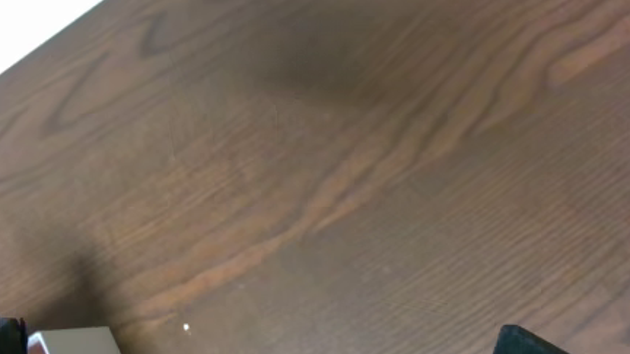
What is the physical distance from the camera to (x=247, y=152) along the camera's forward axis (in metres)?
0.435

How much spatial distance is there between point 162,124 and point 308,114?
0.147 m

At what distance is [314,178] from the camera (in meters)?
0.419

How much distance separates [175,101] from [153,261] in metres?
0.160

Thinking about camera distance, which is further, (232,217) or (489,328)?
(232,217)

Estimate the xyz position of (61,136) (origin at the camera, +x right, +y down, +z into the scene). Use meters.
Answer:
(-0.270, -0.044, 0.477)

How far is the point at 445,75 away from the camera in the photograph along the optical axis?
424mm

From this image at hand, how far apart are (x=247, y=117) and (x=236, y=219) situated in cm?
9.8

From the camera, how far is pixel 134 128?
1.519 feet

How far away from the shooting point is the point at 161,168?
1.465 ft

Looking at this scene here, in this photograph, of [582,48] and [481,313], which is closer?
[481,313]

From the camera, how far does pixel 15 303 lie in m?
0.435

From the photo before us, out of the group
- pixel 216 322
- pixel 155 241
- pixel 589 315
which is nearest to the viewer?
pixel 589 315

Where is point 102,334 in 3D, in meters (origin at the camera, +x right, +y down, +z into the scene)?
(-0.188, 0.140, 0.396)

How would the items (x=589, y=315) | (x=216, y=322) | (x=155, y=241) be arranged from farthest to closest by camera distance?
(x=155, y=241) → (x=216, y=322) → (x=589, y=315)

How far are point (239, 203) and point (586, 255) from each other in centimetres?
27.3

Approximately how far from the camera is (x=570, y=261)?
1.212ft

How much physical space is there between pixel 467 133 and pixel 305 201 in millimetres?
145

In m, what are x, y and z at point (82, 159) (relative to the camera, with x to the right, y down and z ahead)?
(-0.241, -0.018, 0.465)

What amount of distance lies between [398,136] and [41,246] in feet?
1.191

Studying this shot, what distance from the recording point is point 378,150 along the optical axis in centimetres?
41.6

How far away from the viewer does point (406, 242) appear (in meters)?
0.392

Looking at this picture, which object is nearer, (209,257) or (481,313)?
(481,313)
